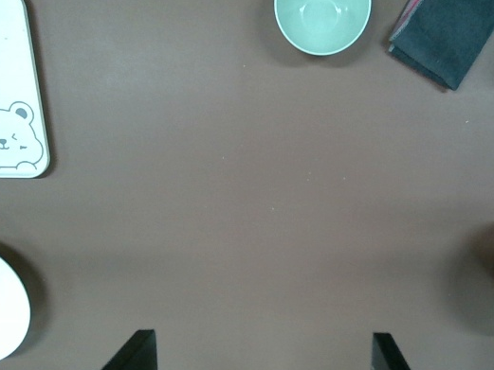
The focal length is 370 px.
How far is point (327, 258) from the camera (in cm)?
58.5
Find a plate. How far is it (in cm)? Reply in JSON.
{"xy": [8, 306], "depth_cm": 59.8}
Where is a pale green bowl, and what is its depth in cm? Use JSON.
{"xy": [321, 14], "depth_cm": 49.2}
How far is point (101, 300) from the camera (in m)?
0.61
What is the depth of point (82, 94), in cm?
53.1
